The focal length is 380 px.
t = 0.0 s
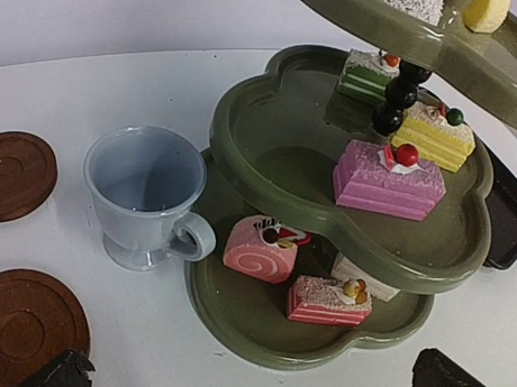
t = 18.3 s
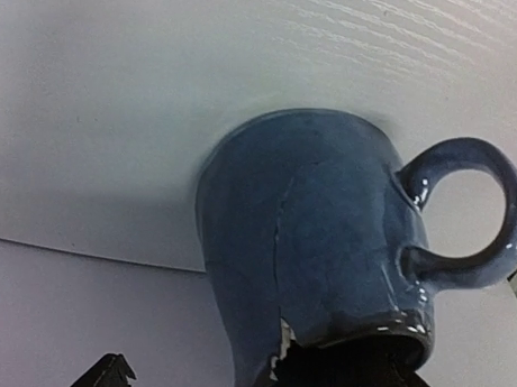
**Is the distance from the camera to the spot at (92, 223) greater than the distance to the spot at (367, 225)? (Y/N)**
Y.

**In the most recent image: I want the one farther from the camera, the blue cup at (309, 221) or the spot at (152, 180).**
The spot at (152, 180).

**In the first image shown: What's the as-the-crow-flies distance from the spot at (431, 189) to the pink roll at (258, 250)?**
14.1 cm.

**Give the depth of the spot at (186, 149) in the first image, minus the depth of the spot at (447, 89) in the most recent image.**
14.3 cm.

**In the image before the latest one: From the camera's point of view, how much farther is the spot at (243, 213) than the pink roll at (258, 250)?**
6.9 cm.

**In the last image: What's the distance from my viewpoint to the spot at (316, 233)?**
10.8 cm.

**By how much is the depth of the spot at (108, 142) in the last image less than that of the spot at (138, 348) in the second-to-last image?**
11.8 cm.

